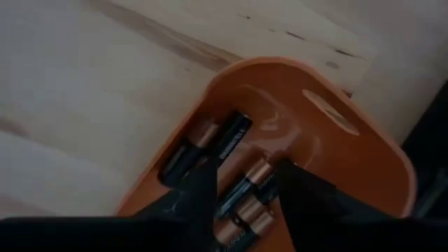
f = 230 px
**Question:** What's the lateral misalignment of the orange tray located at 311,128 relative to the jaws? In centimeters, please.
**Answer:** Right: 4.0 centimeters

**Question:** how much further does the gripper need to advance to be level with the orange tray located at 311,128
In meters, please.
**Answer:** 0.031 meters

